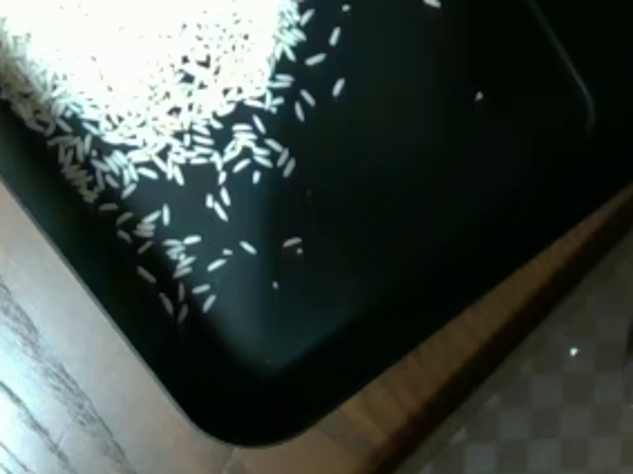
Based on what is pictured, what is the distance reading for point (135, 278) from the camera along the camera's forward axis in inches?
9.38

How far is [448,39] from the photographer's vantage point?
9.86 inches

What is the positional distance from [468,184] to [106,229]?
4.84 inches

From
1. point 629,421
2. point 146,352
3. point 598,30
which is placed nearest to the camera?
point 146,352

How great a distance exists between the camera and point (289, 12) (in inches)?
9.54

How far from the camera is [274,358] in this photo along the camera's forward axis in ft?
0.81

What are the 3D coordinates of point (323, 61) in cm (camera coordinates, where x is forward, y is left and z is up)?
(24.4, -0.3, 5.8)

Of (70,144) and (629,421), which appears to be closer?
(70,144)

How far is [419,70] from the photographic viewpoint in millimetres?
250

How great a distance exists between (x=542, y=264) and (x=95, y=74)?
0.17m

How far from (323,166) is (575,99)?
9.5 centimetres

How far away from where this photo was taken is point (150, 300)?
0.24 meters

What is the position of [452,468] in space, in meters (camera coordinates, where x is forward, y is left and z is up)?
(0.257, -0.050, -0.084)

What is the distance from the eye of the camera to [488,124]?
10.00 inches

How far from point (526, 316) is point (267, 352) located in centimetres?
9.5

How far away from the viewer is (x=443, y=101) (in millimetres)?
251

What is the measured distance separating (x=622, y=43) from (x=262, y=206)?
12.9 cm

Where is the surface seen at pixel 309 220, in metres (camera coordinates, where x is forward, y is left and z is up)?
(0.246, 0.002, 0.005)

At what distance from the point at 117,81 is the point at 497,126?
0.422ft

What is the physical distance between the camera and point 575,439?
0.866 ft

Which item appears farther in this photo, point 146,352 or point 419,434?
point 419,434

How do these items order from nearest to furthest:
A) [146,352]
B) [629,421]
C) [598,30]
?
1. [146,352]
2. [598,30]
3. [629,421]
